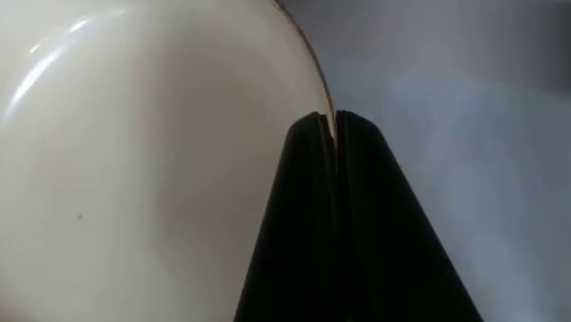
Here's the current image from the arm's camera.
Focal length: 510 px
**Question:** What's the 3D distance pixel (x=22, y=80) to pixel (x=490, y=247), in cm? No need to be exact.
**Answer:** 62

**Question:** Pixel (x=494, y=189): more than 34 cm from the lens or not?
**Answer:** yes

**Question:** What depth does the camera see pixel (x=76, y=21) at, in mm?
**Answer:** 204

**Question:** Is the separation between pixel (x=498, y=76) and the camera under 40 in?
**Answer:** yes

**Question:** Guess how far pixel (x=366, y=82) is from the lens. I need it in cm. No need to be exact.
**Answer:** 71

